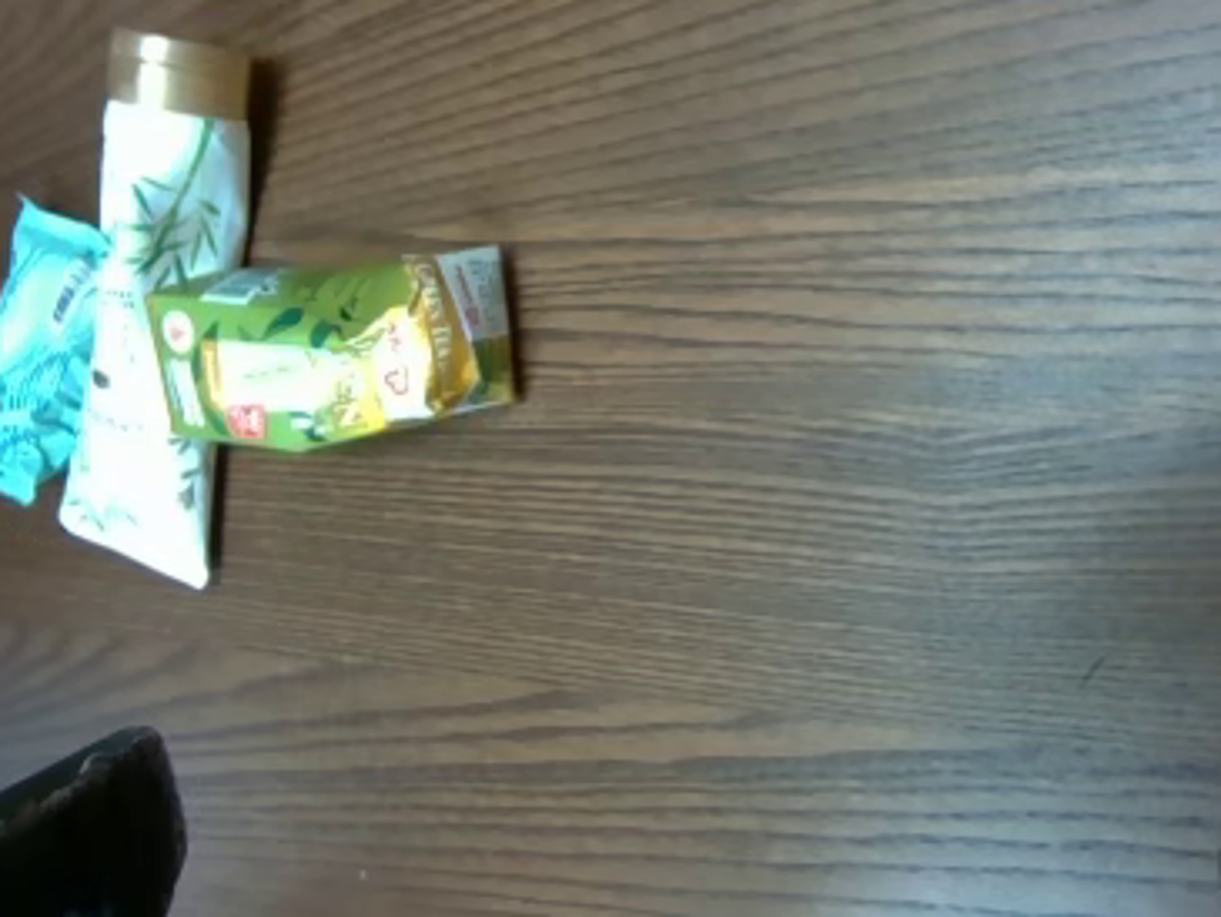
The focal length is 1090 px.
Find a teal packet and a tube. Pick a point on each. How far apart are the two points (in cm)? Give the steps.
Teal packet: at (5, 426), depth ≈ 45.0 cm
Tube: at (138, 500), depth ≈ 43.4 cm
Difference in the image plane ≈ 7.1 cm
Depth difference = 45.0 - 43.4 = 1.6 cm
Distance = sqrt(difference in the image plane^2 + depth difference^2) = sqrt(7.1^2 + 1.6^2) = 7.3 cm
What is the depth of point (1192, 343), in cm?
29.0
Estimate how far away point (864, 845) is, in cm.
33.1
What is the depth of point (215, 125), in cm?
40.6
